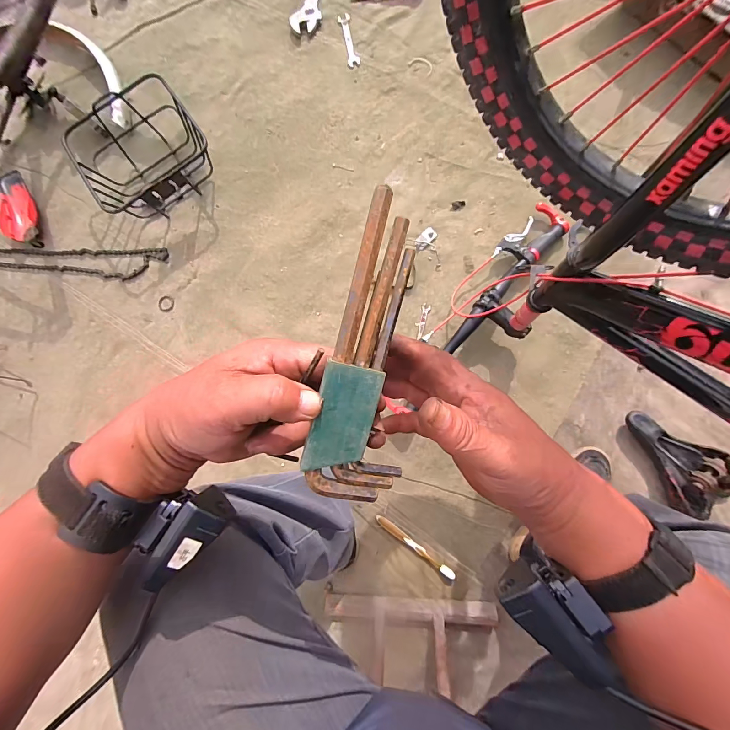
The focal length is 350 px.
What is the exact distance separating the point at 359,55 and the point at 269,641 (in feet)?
3.712

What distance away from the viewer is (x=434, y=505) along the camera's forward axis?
720 millimetres

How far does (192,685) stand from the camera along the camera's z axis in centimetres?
27.2

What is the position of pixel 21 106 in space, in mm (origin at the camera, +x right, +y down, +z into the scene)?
(-800, -603, 820)

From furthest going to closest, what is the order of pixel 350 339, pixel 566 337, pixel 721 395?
pixel 566 337 > pixel 721 395 > pixel 350 339

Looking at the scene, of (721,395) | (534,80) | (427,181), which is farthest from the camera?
(427,181)

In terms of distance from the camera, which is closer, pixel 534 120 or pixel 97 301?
pixel 534 120

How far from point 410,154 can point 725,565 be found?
2.870 ft

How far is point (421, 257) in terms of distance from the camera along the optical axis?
0.778 m

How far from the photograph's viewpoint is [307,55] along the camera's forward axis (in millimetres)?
851

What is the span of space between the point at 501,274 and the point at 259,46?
2.634 ft

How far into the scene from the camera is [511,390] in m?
0.747

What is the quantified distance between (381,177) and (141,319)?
0.644 meters

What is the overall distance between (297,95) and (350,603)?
113.8cm

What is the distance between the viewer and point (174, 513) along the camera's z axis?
0.771 feet

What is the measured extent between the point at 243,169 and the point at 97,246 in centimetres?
38.2

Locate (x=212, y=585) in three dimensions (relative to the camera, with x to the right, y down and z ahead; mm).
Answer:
(-128, 184, 294)

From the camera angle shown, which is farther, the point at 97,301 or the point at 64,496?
the point at 97,301

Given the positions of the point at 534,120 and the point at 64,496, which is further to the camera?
the point at 534,120

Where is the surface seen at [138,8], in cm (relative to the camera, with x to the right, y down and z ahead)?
(-56.7, -89.3, 88.1)

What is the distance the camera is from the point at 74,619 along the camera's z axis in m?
0.228

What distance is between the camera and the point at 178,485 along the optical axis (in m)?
0.246

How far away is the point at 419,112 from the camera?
2.727 ft
